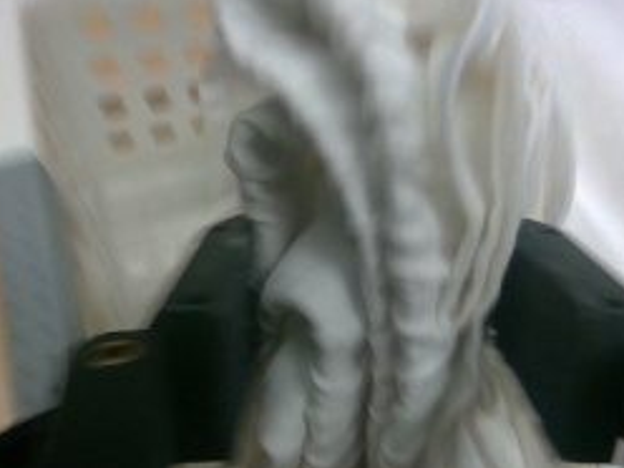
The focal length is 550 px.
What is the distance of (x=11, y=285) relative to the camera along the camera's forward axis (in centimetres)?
10.1

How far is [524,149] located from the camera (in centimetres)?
10.3

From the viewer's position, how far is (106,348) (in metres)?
0.072

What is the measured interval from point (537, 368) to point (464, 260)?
0.068 ft

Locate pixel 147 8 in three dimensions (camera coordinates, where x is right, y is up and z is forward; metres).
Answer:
(-0.049, 0.068, 0.166)

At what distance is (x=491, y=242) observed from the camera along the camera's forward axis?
9.3 cm

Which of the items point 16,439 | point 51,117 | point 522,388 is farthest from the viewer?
point 51,117

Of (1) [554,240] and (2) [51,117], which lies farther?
(2) [51,117]

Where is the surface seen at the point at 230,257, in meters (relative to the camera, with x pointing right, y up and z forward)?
(-0.013, -0.004, 0.091)

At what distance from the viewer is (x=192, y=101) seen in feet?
0.647

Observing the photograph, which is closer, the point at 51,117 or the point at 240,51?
the point at 240,51

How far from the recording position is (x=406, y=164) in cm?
9.0

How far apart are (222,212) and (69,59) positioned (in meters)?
0.075

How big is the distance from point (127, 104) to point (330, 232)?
0.120 metres

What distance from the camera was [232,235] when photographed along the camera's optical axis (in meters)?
0.100

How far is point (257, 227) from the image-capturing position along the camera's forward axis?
0.106 metres

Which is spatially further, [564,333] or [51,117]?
[51,117]

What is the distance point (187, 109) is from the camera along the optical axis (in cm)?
19.9

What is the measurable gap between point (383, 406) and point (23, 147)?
9.2cm

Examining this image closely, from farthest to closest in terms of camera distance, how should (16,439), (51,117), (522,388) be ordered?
(51,117)
(522,388)
(16,439)

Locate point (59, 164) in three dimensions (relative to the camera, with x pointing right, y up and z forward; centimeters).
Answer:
(-6.5, 1.8, 14.3)

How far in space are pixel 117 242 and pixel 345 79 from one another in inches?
5.19

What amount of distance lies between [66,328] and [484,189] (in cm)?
7.8
